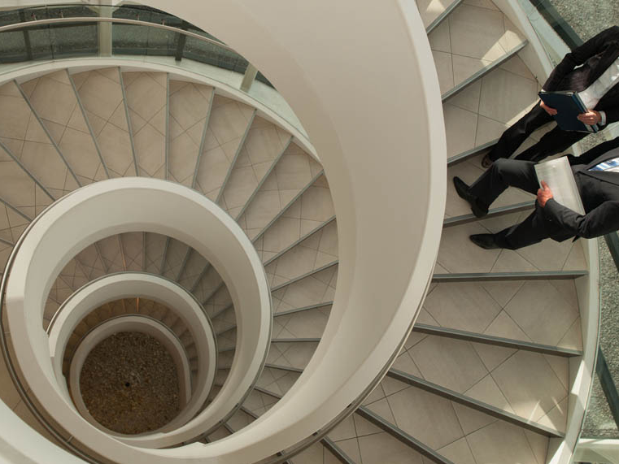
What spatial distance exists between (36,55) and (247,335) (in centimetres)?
419

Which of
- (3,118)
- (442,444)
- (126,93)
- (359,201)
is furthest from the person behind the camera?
(126,93)

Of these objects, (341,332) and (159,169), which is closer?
(341,332)

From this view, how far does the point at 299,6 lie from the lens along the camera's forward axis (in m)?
3.35

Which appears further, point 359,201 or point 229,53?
point 229,53

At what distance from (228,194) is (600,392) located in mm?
4787

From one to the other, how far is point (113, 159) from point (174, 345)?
15.5 ft

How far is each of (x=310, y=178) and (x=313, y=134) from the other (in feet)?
9.56

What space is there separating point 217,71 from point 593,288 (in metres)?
4.91

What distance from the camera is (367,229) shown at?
12.2 feet

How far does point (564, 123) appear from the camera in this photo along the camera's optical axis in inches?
150

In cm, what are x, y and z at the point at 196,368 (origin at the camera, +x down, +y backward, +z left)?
(275, -1002, 228)

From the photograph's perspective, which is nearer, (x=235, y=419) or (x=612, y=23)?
(x=612, y=23)

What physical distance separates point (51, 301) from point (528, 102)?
6632mm

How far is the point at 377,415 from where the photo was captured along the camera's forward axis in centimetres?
446

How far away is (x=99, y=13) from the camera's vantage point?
5395 mm

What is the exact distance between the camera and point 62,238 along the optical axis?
17.1 feet

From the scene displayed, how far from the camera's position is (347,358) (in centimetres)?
349

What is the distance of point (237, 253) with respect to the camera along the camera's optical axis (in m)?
6.48

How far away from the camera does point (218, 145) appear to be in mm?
6767

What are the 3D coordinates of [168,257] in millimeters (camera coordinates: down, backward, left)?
(424, -8377, 2369)

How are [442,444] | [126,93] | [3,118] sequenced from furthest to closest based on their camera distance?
1. [126,93]
2. [3,118]
3. [442,444]

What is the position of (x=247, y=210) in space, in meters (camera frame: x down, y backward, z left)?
(-0.31, -6.98, 0.87)
